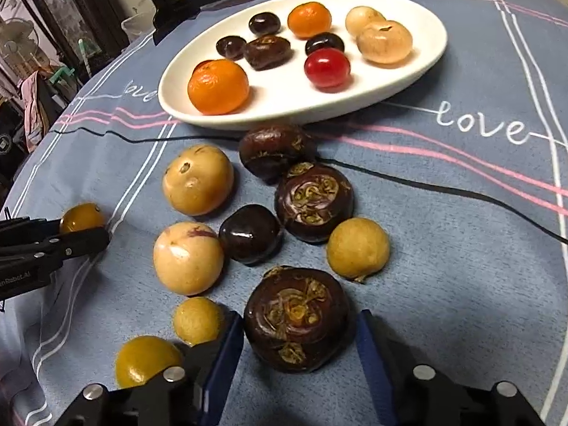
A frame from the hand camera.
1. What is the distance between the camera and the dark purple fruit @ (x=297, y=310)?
approx. 11.3 cm
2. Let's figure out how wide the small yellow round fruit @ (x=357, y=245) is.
approx. 2.8 cm
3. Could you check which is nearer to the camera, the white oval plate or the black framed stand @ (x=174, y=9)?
the white oval plate
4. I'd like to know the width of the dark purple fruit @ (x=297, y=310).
approx. 4.3 cm
